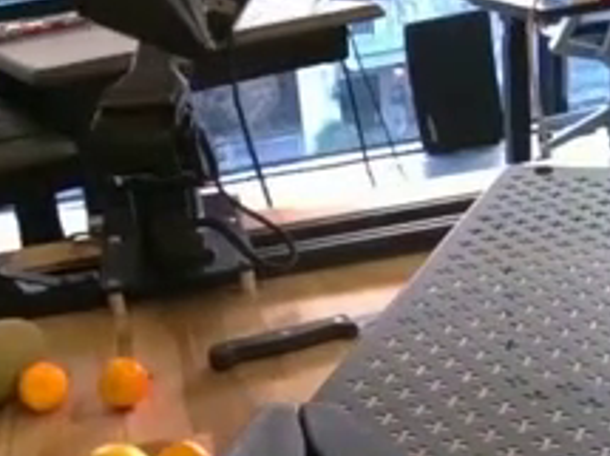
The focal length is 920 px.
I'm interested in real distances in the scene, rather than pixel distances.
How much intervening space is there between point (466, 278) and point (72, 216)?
74.8 centimetres

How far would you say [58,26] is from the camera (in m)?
1.29

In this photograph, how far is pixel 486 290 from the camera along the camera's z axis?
0.36 metres

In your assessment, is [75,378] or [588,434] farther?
[75,378]

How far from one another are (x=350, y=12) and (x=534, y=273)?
85.3 cm

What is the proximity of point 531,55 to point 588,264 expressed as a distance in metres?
2.59

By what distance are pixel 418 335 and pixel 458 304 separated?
2.8cm

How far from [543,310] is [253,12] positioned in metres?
0.97

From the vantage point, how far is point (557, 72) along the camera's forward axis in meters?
3.76

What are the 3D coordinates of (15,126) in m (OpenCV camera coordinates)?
(-0.342, -0.120, 1.068)

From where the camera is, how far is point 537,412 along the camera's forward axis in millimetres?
279

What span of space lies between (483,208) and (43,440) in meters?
0.30

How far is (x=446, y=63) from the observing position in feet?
11.87

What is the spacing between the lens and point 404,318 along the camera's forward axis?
34.8 centimetres

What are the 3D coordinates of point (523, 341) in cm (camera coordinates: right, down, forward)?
(7.4, 3.9, 32.1)

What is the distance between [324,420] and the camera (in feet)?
0.33

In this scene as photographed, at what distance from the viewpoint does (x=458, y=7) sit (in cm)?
378.0

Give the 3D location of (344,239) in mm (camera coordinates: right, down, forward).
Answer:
(32, 11, 786)

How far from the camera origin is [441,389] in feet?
0.97
